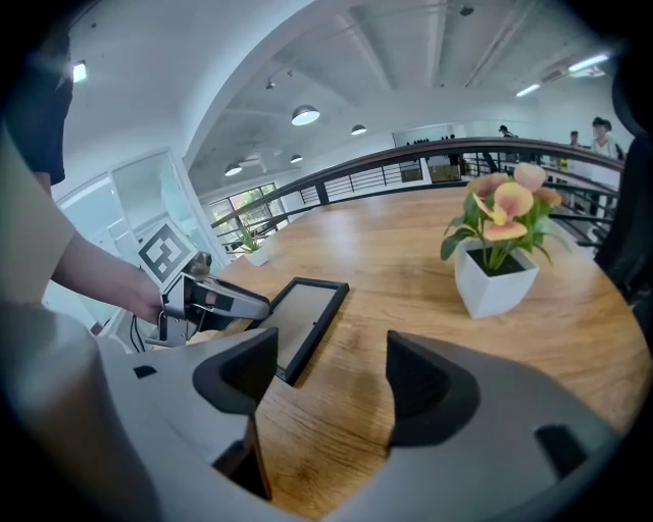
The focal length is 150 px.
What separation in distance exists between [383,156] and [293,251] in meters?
0.722

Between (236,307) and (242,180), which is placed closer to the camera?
(236,307)

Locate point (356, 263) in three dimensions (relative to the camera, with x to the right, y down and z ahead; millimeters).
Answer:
(53, 11, 292)

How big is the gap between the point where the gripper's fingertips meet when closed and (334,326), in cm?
8.6

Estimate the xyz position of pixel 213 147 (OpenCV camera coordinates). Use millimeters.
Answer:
(-2932, -2827, 2884)

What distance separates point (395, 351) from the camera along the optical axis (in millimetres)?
75

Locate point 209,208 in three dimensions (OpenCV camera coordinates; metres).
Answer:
(-3.686, -1.533, 3.971)

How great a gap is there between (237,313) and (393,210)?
0.521 metres

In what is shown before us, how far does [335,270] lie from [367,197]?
0.653 meters

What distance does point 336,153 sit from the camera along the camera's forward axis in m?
5.191

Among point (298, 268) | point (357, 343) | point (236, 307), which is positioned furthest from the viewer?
point (298, 268)

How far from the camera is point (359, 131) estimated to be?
12.985 ft

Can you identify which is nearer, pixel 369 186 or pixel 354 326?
pixel 354 326

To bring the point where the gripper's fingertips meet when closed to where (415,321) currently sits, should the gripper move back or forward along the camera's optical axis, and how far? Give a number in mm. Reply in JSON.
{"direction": "forward", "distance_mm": 47}

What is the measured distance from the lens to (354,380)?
0.399 feet

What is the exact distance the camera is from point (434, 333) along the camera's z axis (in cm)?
13.3

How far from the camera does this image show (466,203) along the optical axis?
123 mm

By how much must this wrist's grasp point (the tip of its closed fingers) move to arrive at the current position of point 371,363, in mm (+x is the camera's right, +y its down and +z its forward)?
(49, 51, 25)

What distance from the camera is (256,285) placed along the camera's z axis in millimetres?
332

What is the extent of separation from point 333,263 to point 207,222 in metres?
2.528

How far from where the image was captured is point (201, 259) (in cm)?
18.3

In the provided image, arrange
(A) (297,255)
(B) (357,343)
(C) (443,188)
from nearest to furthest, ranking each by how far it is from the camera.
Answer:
1. (B) (357,343)
2. (A) (297,255)
3. (C) (443,188)

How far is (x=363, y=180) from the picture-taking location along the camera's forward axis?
533.2 cm

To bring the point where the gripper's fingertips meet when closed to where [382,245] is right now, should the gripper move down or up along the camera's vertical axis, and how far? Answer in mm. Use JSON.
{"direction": "up", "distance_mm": 80}

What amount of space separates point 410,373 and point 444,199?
2.001 ft

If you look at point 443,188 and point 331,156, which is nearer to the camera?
point 443,188

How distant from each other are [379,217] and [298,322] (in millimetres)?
406
